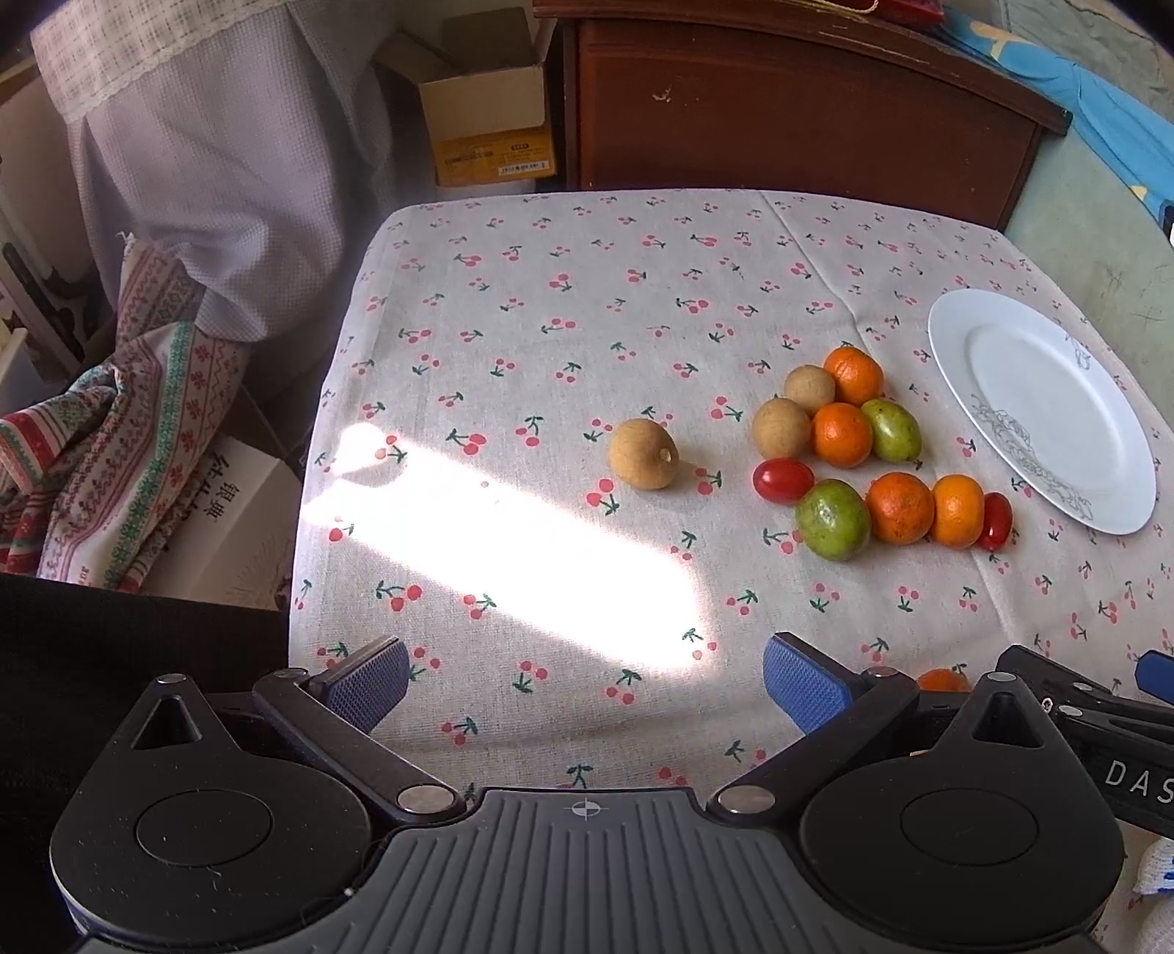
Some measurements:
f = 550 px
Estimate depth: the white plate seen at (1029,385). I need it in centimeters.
It's roughly 26.5 cm from the lens.
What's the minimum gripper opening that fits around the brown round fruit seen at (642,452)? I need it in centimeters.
The brown round fruit seen at (642,452): about 2.8 cm.
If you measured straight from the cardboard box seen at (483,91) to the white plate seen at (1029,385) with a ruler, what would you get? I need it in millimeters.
Roughly 526 mm.
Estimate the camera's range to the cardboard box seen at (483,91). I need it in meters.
Roughly 0.410 m from the viewpoint.
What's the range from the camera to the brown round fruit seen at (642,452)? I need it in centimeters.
About 20.9 cm.
